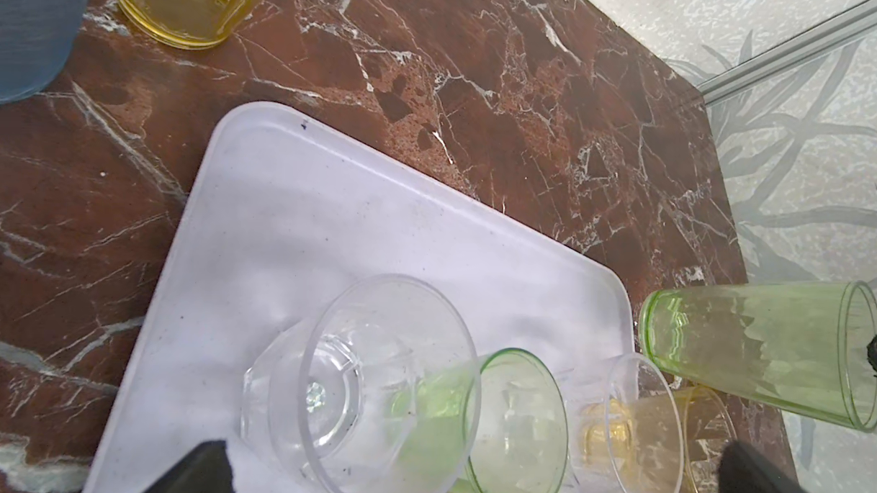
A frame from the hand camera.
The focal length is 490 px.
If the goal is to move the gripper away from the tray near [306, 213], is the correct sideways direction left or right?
right
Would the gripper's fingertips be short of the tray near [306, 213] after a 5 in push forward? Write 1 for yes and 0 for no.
1
